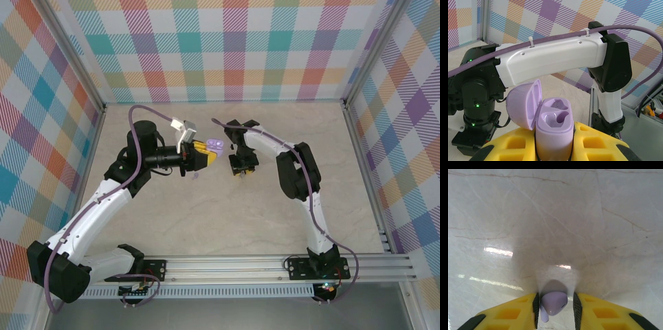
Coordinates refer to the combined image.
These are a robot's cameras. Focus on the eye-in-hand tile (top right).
distance from the lilac case at (553, 124) to the spot at (581, 78)?
29.4 inches
Find the depth of the lilac case at (553, 124).
2.9 inches
Pick the farther one: the spot at (502, 133) or the spot at (483, 57).
the spot at (502, 133)
